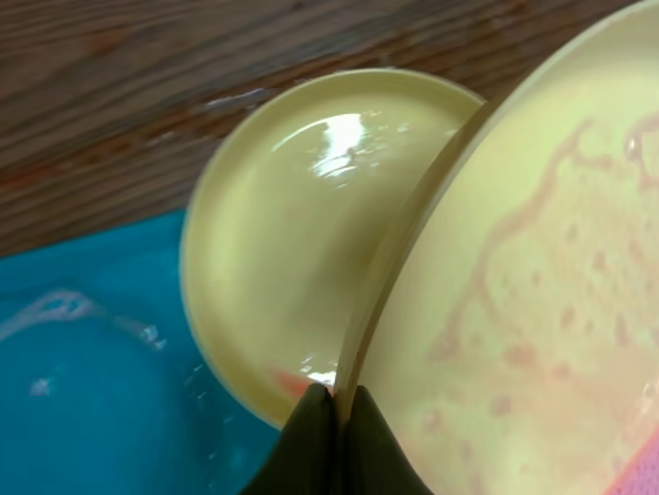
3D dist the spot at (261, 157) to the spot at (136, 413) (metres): 0.149
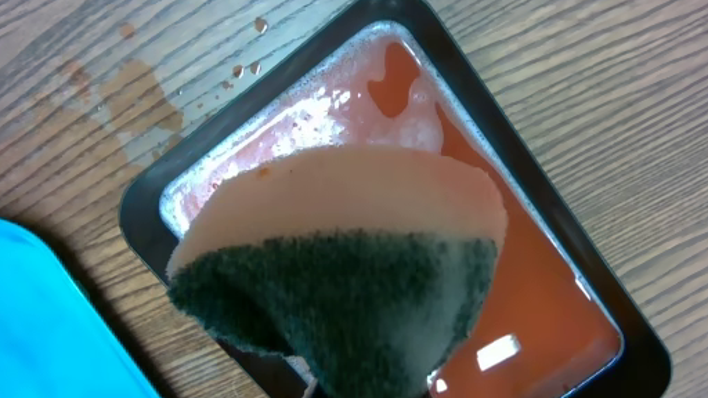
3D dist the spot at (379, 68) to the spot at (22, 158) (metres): 0.208
